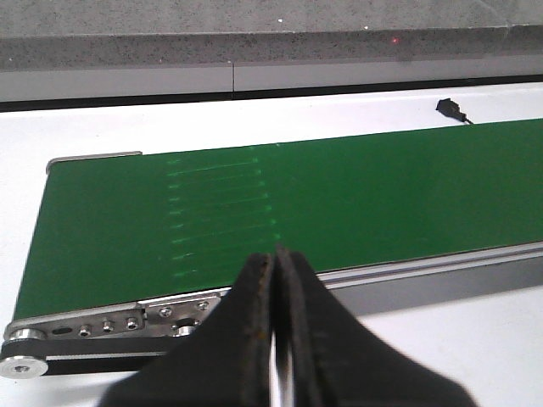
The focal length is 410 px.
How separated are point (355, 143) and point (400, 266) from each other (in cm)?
14.1

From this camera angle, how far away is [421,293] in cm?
36.6

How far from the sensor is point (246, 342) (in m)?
0.07

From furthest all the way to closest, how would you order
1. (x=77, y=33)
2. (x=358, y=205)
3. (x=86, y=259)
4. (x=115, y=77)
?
(x=115, y=77)
(x=77, y=33)
(x=358, y=205)
(x=86, y=259)

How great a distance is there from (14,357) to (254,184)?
0.20 m

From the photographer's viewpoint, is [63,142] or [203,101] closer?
[63,142]

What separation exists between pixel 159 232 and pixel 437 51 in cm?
46.0

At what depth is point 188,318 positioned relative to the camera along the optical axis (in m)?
0.29

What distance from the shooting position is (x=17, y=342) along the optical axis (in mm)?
247

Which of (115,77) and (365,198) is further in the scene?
(115,77)

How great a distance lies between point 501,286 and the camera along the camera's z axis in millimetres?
375

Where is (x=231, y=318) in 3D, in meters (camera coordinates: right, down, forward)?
(-0.008, 0.026, 0.082)

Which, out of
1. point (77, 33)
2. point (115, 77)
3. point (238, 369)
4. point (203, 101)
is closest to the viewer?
point (238, 369)

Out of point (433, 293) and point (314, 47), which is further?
point (314, 47)

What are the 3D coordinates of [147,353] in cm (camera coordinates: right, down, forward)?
(-8.0, 10.7, 26.7)

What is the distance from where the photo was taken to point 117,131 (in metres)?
0.51

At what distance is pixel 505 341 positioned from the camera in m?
0.34

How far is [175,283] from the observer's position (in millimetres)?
285

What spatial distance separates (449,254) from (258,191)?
15.7 cm

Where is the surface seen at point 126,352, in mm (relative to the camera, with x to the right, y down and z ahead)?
(-91, 105, 263)

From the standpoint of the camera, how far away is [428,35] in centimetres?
55.2

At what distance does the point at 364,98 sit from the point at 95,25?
358 millimetres

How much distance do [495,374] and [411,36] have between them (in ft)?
1.35
